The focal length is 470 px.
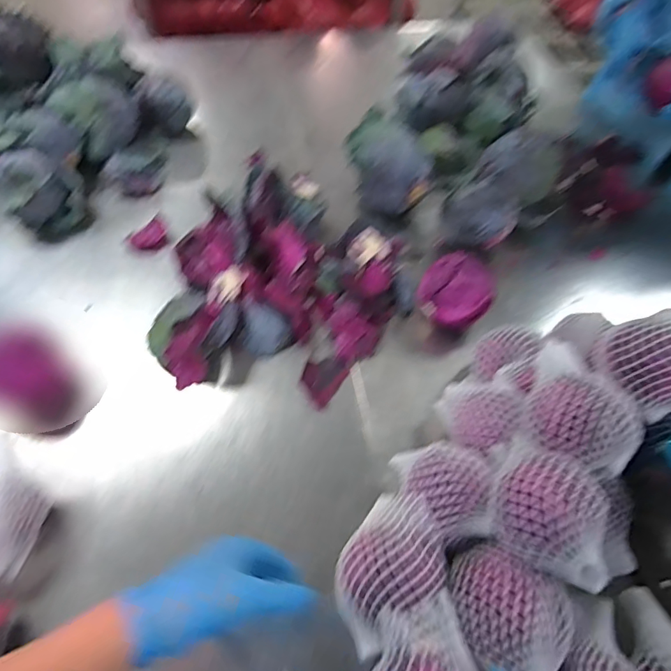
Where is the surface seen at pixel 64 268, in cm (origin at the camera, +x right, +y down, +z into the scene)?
(-51.8, -12.9, 89.2)

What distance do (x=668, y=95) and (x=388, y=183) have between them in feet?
1.739

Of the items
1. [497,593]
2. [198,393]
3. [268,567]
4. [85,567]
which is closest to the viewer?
[268,567]

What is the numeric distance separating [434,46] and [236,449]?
109.4 cm

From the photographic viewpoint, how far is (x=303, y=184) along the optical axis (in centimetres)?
99.0

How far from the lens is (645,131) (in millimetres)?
1063

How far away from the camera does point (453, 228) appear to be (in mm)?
866

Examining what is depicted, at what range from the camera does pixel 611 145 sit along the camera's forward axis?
3.667 ft

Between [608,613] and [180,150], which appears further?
[180,150]

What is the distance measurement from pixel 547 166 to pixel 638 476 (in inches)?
24.12

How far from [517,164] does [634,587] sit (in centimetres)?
74.1

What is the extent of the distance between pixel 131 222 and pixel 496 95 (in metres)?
0.843

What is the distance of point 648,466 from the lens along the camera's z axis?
56.4 cm

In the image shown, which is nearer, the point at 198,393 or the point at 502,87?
the point at 198,393

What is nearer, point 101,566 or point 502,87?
point 101,566

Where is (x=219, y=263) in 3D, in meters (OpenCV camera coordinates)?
(-0.201, -0.124, 0.809)

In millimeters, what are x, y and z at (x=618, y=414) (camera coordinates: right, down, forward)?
(312, 88, 514)

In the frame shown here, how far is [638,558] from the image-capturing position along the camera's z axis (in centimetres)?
56.6

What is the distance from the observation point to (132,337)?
764mm

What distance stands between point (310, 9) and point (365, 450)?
207.3 cm

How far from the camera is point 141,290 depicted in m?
0.854

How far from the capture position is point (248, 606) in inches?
14.99

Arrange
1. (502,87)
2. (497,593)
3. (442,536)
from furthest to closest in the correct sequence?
(502,87) > (442,536) > (497,593)
